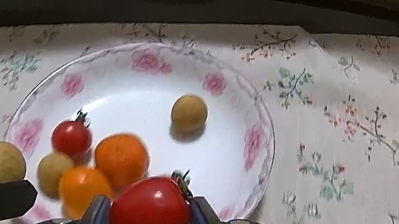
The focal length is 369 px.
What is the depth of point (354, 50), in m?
0.295
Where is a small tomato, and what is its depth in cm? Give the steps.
Pixel: (71, 135)
Endpoints: (51, 140), (89, 130)
Size in pixels = √((89 - 51)² + (140 - 130)²) = 39 px
Actual size ≈ 2.7 cm
Depth = focal length · actual size / size in pixels = 369 · 2.7 / 39 = 25.5 cm
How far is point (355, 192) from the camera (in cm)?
22.1
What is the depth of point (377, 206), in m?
0.211
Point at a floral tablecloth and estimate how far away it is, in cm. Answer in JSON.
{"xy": [366, 123], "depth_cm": 25.4}
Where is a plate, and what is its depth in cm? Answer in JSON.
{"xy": [144, 60], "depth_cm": 28.8}
